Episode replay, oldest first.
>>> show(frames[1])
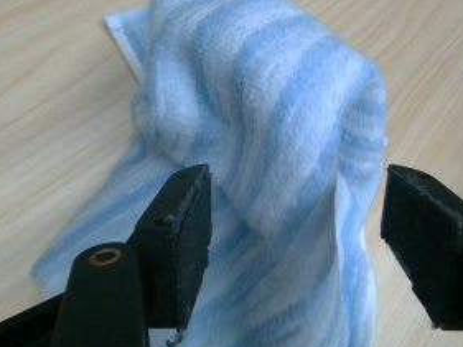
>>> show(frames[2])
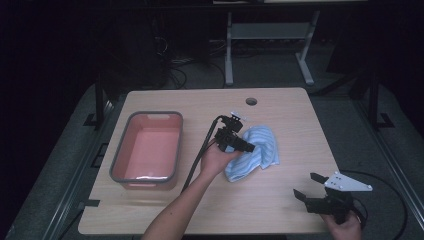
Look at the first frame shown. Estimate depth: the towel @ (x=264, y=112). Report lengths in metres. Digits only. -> 0.12
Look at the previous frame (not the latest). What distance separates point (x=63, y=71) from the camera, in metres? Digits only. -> 0.19
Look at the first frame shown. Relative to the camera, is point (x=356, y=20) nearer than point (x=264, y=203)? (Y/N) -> N
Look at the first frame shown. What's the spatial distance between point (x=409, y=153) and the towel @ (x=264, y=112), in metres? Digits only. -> 0.15
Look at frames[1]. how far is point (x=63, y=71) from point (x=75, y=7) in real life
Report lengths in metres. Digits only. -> 0.04
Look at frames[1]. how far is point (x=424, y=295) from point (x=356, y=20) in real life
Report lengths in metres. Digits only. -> 0.23
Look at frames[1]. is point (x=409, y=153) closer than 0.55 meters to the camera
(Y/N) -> Y
